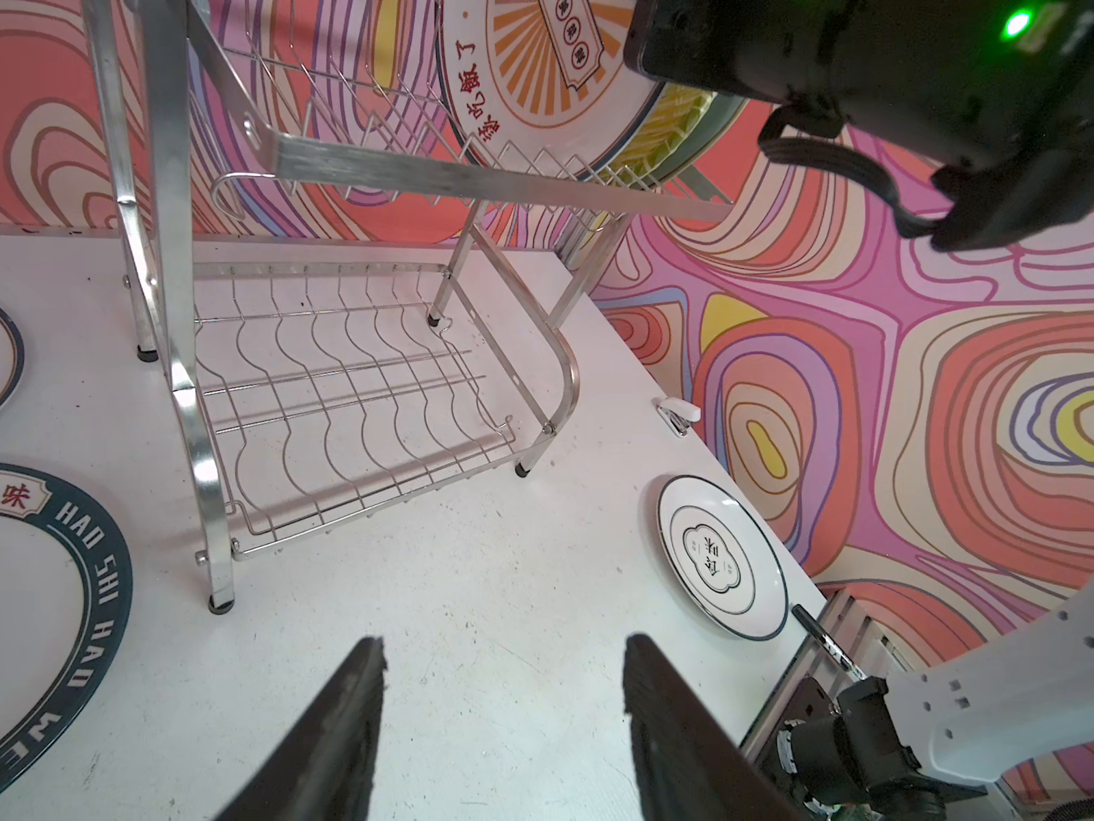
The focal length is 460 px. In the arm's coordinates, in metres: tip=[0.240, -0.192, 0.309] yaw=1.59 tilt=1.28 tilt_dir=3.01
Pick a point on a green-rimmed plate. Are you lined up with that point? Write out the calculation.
Green-rimmed plate: pixel (78, 568)
Where the gripper would land, going straight down: (289, 819)
Error right in the image ≈ -0.168 m
Error up in the image ≈ 0.113 m
Image right, in the arm's axes = (cos(yaw), sin(yaw)) = (cos(1.59), sin(1.59)) = (-0.019, 1.000)
Image up, in the arm's axes = (-sin(yaw), cos(yaw)) = (-1.000, -0.019)
Move = error right · image right + error up · image up = -0.168 · (-0.019, 1.000) + 0.113 · (-1.000, -0.019) = (-0.110, -0.170) m
New position = tip + move = (0.240, -0.192) + (-0.110, -0.170) = (0.130, -0.362) m
Length of the move = √((-0.110)² + (-0.170)²) = 0.202 m
Lined up (within 0.02 m)? 0.202 ≥ 0.02, so no
